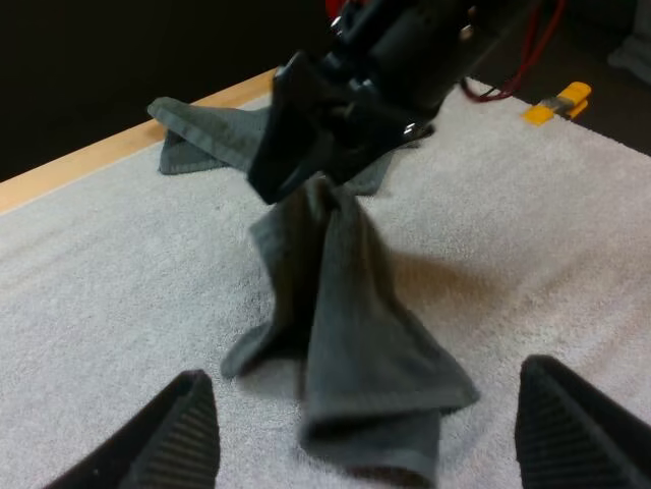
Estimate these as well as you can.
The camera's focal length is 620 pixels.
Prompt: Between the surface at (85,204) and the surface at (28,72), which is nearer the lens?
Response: The surface at (85,204).

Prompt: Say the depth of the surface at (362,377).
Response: About 0.466 m.

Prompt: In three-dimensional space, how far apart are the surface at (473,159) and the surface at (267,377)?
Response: About 0.352 m.

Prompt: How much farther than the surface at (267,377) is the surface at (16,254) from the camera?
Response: About 0.108 m.

